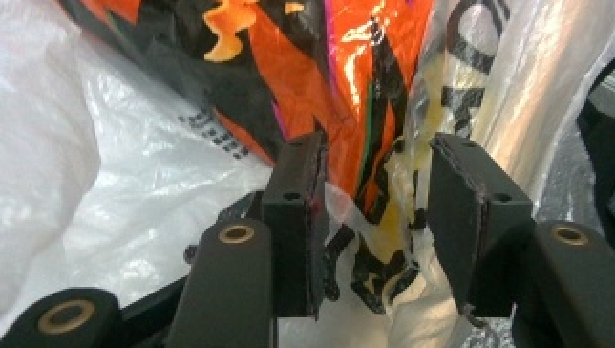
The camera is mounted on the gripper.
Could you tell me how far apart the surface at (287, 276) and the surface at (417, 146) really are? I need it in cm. 6.9
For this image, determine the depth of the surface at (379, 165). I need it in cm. 12.5
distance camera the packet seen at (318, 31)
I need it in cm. 12.8
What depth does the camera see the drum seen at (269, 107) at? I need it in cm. Drum not visible
